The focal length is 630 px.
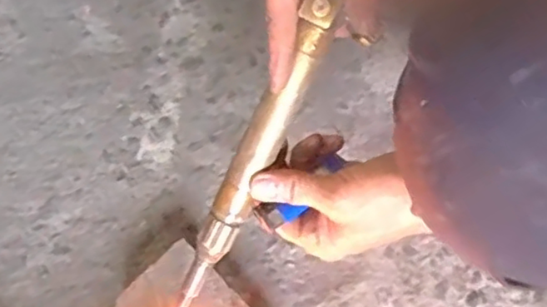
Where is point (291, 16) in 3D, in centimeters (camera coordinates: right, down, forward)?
(1.1, -8.6, 39.1)

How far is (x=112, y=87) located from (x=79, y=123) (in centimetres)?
5.0

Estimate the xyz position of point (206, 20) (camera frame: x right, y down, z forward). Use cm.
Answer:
(-7.1, -14.1, 66.0)

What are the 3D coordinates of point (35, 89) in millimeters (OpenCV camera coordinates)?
(-250, -67, 654)

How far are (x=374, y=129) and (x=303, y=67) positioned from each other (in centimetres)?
21.0

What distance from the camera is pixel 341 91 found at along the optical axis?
62.5 centimetres

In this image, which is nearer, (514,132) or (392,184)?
(514,132)

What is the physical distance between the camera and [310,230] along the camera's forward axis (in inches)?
17.37

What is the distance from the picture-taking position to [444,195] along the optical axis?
8.47 inches

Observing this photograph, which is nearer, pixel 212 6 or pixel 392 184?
pixel 392 184

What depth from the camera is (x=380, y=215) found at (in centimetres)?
41.3

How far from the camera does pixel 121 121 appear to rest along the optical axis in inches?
25.05

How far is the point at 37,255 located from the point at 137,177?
0.408 feet

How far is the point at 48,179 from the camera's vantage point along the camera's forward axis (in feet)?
2.061

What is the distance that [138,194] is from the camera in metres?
0.613

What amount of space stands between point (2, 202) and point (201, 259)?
282 mm

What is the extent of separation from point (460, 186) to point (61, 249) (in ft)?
1.613

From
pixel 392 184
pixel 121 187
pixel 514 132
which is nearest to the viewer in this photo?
pixel 514 132

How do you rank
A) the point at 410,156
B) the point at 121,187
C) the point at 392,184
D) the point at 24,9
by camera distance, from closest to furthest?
the point at 410,156 < the point at 392,184 < the point at 121,187 < the point at 24,9

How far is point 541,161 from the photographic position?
190mm

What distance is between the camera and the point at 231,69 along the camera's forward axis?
0.637 meters

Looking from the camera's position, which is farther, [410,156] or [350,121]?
[350,121]
